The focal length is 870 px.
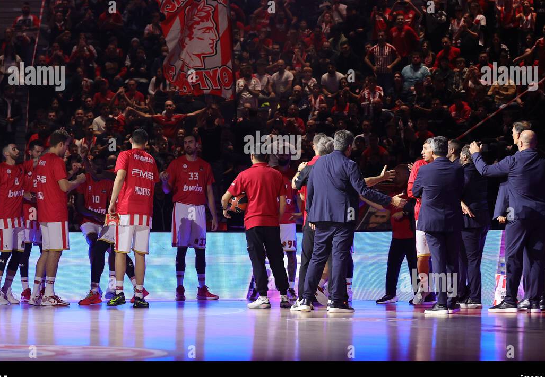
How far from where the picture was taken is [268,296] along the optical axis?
11768 mm

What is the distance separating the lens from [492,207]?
13.5 meters

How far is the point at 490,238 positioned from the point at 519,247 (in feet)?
7.38

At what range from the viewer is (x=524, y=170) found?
30.4 feet

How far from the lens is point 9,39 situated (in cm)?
1784

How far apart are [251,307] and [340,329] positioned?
2840mm

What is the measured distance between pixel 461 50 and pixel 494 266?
622 cm

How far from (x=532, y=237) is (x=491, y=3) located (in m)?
8.57

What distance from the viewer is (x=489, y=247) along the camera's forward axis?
11402mm

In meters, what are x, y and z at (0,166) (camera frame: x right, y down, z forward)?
(-3.38, -0.27, 10.78)

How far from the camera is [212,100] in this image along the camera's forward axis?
55.5 feet

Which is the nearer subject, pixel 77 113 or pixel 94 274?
pixel 94 274

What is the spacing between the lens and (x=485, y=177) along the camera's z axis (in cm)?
999

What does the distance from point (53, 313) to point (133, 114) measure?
7767mm

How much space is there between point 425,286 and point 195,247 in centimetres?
303

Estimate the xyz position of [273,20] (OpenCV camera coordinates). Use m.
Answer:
(0.01, -3.52, 18.16)

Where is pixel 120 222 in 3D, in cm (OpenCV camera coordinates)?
(-173, 38, 985)

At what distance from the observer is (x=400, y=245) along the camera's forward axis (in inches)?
434

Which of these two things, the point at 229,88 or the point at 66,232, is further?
the point at 229,88

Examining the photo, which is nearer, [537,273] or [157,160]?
[537,273]

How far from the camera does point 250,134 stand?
15233 mm

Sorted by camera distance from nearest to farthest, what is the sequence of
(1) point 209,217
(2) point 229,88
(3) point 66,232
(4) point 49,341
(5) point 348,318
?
(4) point 49,341, (5) point 348,318, (3) point 66,232, (1) point 209,217, (2) point 229,88

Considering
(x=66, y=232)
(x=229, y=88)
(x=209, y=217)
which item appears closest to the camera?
(x=66, y=232)
